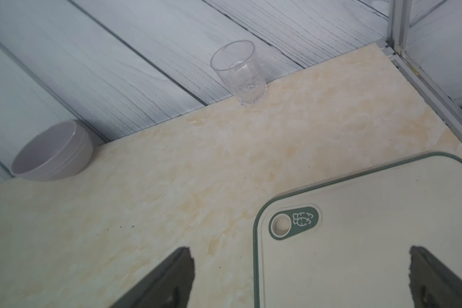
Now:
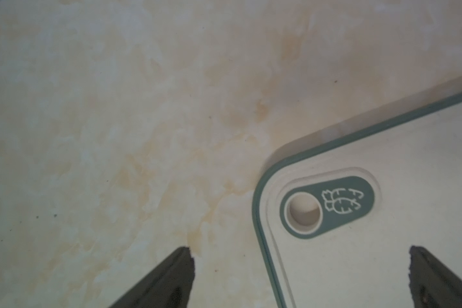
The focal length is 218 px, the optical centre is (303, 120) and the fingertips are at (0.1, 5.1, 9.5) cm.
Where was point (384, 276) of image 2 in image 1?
[319, 267]
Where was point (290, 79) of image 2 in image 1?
[288, 163]
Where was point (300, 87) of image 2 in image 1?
[292, 166]
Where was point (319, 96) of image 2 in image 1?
[300, 170]
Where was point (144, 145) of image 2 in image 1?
[206, 189]
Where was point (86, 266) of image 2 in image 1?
[134, 262]
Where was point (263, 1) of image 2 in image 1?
[283, 133]
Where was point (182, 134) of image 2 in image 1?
[228, 185]
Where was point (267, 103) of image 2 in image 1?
[275, 173]
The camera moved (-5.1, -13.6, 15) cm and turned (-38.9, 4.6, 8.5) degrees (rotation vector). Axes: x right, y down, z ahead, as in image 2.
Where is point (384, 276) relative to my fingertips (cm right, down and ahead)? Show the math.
Match in image 1: (319, 267)
Lens distortion: small
Corrected for the turn = (319, 267) rotated by (38.9, -4.6, -8.5) degrees = (307, 99)
Parallax in y = 99 - 276 = -177 px
Pixels from centre = 99 - 120 = -21 px
Depth = (focal length × move down - pixels from centre × move ahead) / parallax = (218 × (-13.6) - (-21) × 15) / (-177) = (-2964.8 - (-315)) / (-177) = -2649.8 / (-177) = 15.0 cm
Right of the camera ≈ 5.5 cm
Down from the camera ≈ 10.1 cm
Offset = (right, down, depth) - fingertips = (5.5, 10.1, 15.0) - (0.1, 5.1, 9.5) = (5.4, 5.0, 5.5) cm
Would the fingertips close on that exact spot? no
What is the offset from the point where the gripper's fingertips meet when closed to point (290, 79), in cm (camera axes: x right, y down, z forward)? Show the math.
Match in image 1: (288, 163)
Lens distortion: small, but non-square pixels can throw off triangulation
Depth by eye ≈ 16.9 cm
Right of the camera ≈ -1.0 cm
Down from the camera ≈ -2.9 cm
Offset = (right, down, depth) - fingertips = (-1.0, -2.9, 16.9) - (0.1, 5.1, 9.5) = (-1.1, -8.0, 7.4) cm
Would the fingertips close on that exact spot? no
